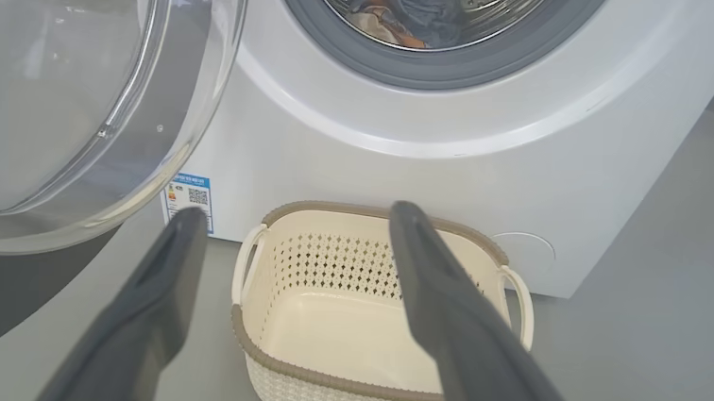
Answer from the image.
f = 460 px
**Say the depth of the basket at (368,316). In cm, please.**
about 58 cm

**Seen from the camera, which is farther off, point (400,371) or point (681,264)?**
point (681,264)

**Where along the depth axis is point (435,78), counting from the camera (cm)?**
about 44 cm

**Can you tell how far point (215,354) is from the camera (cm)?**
about 51 cm

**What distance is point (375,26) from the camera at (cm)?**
about 57 cm

